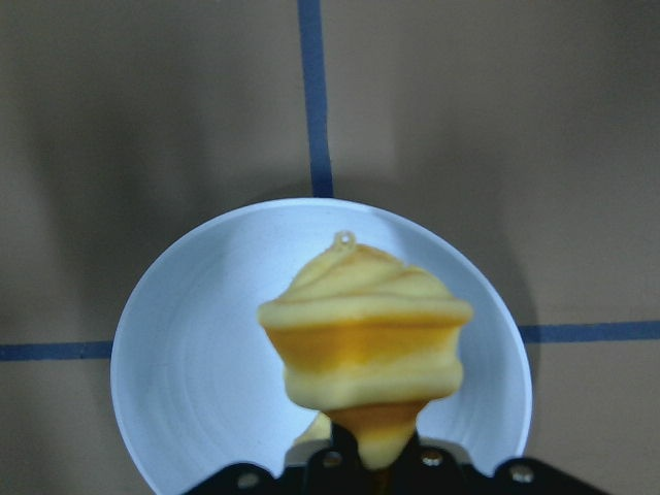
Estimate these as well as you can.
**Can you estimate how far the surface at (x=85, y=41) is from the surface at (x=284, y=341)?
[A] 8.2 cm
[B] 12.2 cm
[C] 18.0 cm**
[C] 18.0 cm

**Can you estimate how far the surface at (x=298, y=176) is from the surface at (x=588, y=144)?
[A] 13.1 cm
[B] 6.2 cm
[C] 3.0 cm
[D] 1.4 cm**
[A] 13.1 cm

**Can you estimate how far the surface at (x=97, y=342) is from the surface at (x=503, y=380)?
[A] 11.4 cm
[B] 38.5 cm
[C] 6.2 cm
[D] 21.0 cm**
[D] 21.0 cm

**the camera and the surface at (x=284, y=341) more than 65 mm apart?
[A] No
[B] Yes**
[B] Yes

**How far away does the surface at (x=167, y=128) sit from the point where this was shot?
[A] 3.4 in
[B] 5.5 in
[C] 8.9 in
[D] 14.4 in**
[C] 8.9 in

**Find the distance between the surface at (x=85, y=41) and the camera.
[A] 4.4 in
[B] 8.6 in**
[B] 8.6 in

